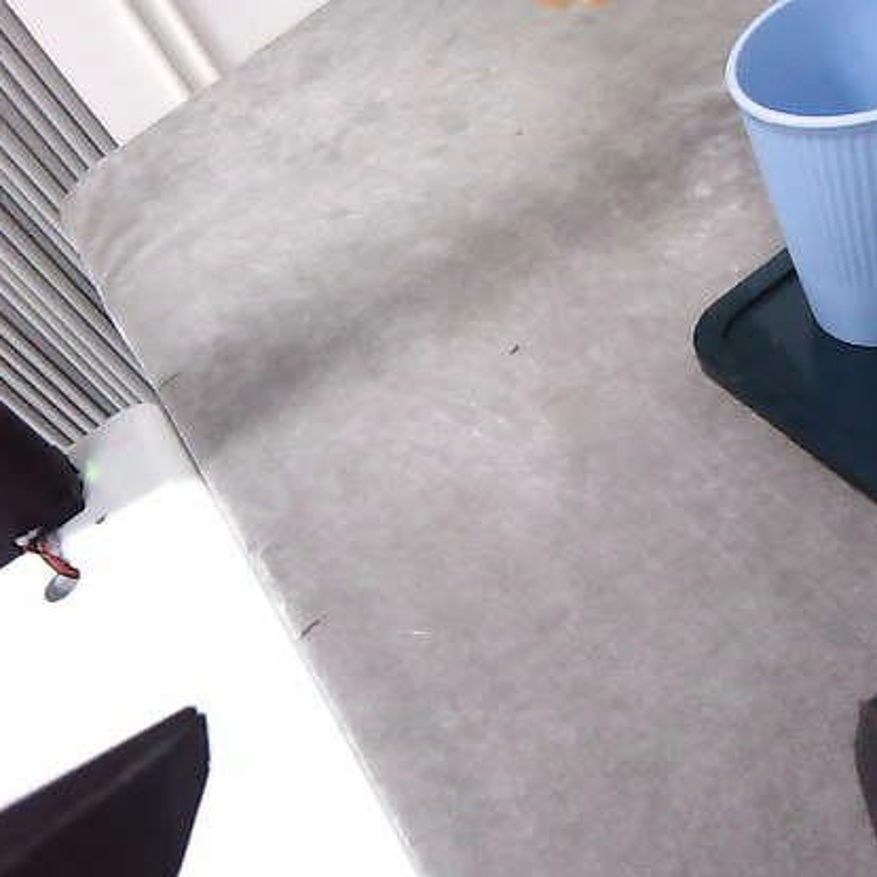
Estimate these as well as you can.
Question: To get the tool pointing straight at the cup seen at <873, 168>, which way do I go and by how much? Answer in a sentence.
Answer: To line the gripper up with the cup seen at <873, 168>, it should move 102mm right and 62mm up.

Question: Compute the left/right, up/down and forward/back components of the move to the white platform seen at <49, 738>, in the hand frame. Answer in a sentence.
Answer: The gripper-frame move from the fingertips to the white platform seen at <49, 738> is 204mm left, 167mm down and 238mm forward.

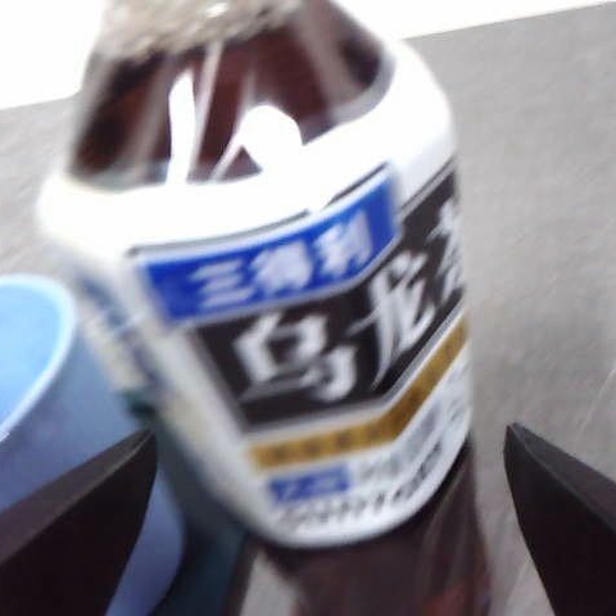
Question: To get the tool pointing straight at the bottle seen at <294, 297>, which way do I go and by how much? Answer in a sentence.
Answer: To line the gripper up with the bottle seen at <294, 297>, it should move 6mm left and 47mm up.

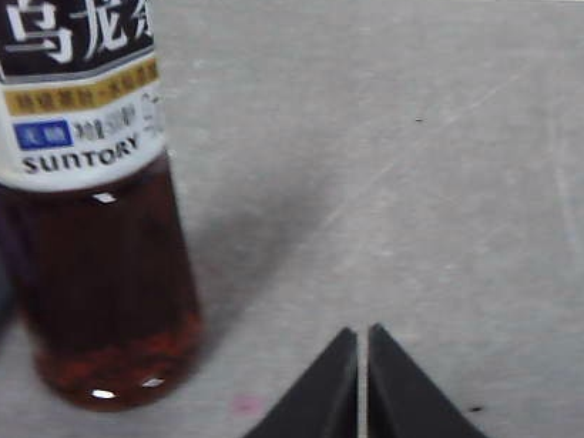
Question: To get the tool pointing straight at the dark bottle seen at <70, 139>, which way do I go and by how much? Answer in a sentence.
Answer: To line the gripper up with the dark bottle seen at <70, 139>, it should move 82mm left and 20mm up.

